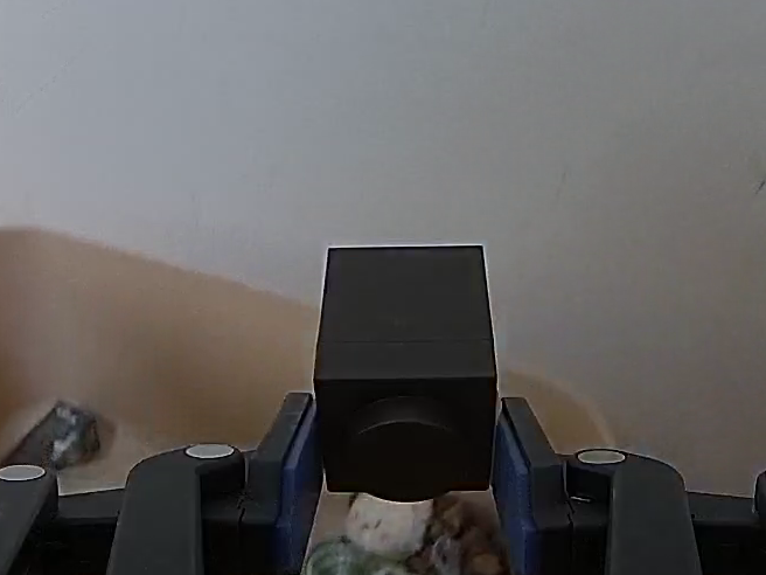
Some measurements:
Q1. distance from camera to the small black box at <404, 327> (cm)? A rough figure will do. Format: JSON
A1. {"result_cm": 13}

